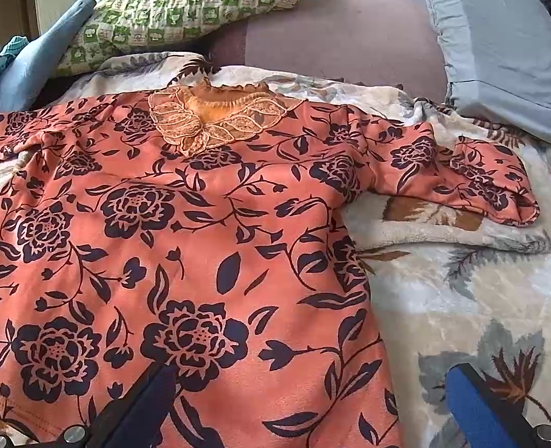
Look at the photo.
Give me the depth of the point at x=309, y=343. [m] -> 0.194 m.
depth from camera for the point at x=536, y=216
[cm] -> 33.2 cm.
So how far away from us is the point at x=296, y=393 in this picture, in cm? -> 17.1 cm.
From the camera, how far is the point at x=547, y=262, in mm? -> 295 mm.
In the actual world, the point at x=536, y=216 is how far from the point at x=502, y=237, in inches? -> 3.0 in.
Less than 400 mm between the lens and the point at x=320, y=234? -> Yes.
